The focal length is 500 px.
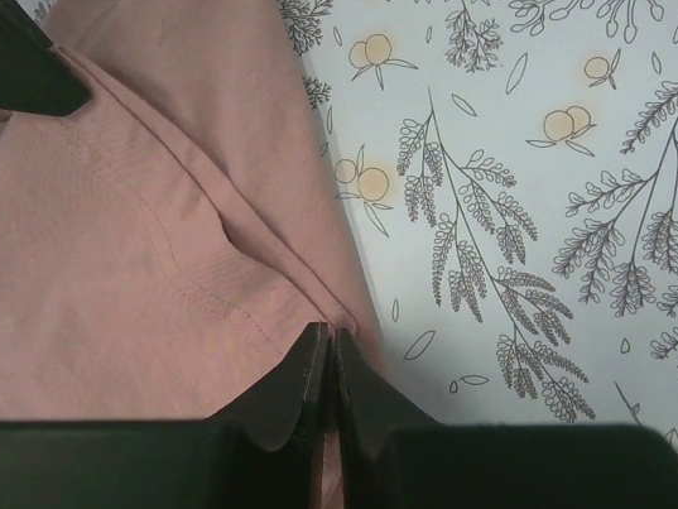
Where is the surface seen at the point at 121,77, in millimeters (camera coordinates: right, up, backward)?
(-76, 62, -174)

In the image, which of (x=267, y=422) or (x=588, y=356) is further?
(x=588, y=356)

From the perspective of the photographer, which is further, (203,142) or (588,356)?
(203,142)

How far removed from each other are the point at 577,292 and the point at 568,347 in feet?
0.05

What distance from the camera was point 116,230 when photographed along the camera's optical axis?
0.583 feet

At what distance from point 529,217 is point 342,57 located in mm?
85

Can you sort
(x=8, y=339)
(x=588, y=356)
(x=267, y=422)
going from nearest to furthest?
(x=267, y=422) < (x=588, y=356) < (x=8, y=339)

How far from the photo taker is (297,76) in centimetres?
17.1

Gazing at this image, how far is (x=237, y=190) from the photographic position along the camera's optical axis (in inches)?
6.69

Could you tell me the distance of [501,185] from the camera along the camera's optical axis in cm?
15.6

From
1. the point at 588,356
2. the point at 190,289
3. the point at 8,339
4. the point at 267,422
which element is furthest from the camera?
the point at 8,339

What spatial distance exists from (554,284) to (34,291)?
7.25 inches

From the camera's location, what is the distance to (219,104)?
17.4 cm

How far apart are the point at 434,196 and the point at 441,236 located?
0.044 feet

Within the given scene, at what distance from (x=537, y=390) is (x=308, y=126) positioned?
111mm

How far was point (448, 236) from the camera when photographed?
15.9 centimetres

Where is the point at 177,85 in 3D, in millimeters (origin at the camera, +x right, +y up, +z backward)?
(-57, 59, -175)

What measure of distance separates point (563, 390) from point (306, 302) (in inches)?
3.22

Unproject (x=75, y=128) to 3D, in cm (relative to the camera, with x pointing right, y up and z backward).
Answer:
(-9.1, 4.3, -17.0)

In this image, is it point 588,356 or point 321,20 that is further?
point 321,20

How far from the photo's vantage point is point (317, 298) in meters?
0.16

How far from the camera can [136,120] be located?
6.68 inches

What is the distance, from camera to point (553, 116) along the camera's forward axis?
15.5cm
